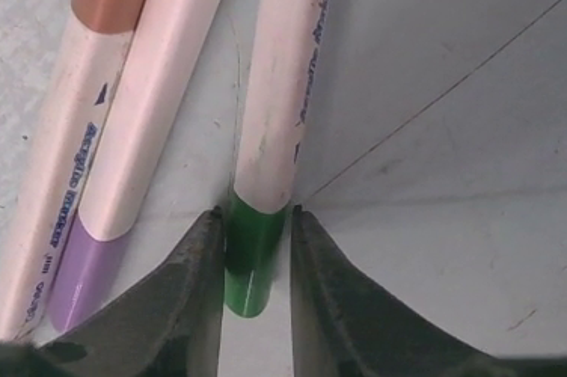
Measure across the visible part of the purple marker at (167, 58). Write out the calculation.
True span ≈ 1.2 cm
Edges: (132, 46), (193, 67)
Span in pixels = √((193 − 132)² + (67 − 46)²) = 65 px
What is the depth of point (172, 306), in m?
0.089
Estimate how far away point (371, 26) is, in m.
0.130
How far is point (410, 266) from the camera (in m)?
0.159
